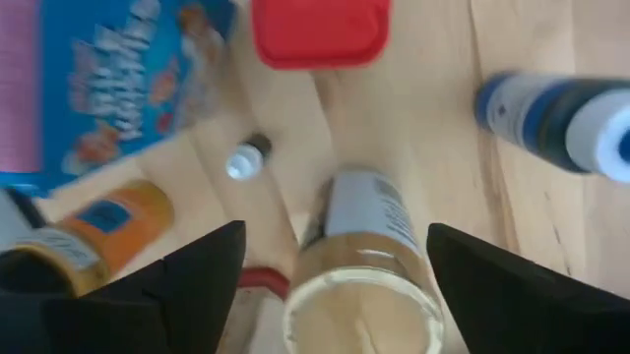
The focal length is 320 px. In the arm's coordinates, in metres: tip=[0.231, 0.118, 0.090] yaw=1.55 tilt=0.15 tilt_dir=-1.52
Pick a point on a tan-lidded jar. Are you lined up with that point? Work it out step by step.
Tan-lidded jar: pixel (364, 265)
Spot straight below the gripper: (353, 150)
Error right in the picture: about 0.008 m
Error up in the picture: about -0.009 m
Picture right, in the arm's axes = (cos(yaw), sin(yaw)) = (cos(1.55), sin(1.55)) = (0.021, 1.000)
Picture up, in the arm's axes = (-sin(yaw), cos(yaw)) = (-1.000, 0.021)
Move = error right * picture right + error up * picture up = 0.008 * (0.021, 1.000) + (-0.009) * (-1.000, 0.021) = (0.009, 0.008) m
Goal = tip + move = (0.231, 0.118) + (0.009, 0.008) = (0.240, 0.126) m
Length of the move = sqrt(0.009^2 + 0.008^2) = 0.012 m
Lined up (within 0.02 m)? 0.012 < 0.02, so yes
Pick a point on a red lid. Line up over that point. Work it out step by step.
Red lid: pixel (320, 29)
Spot straight below the gripper: (353, 150)
Error right in the picture: about -0.011 m
Error up in the picture: about 0.065 m
Picture right, in the arm's axes = (cos(yaw), sin(yaw)) = (cos(1.55), sin(1.55)) = (0.021, 1.000)
Picture up, in the arm's axes = (-sin(yaw), cos(yaw)) = (-1.000, 0.021)
Move = error right * picture right + error up * picture up = -0.011 * (0.021, 1.000) + 0.065 * (-1.000, 0.021) = (-0.065, -0.010) m
Goal = tip + move = (0.231, 0.118) + (-0.065, -0.010) = (0.166, 0.108) m
Length of the move = sqrt((-0.065)^2 + (-0.010)^2) = 0.066 m
Lined up before the move (within 0.02 m)? 0.066 >= 0.02, so no
